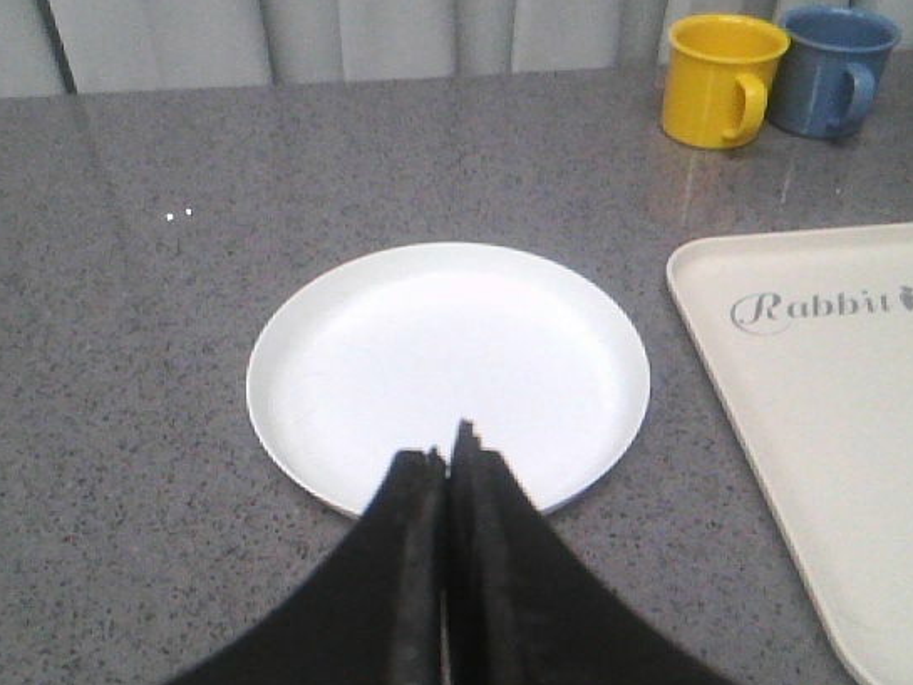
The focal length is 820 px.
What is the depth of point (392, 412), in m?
0.387
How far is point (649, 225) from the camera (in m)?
0.499
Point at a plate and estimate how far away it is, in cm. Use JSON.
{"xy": [414, 340], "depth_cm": 42.4}
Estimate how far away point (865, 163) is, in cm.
54.4
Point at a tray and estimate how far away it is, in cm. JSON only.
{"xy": [840, 340], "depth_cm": 40.9}
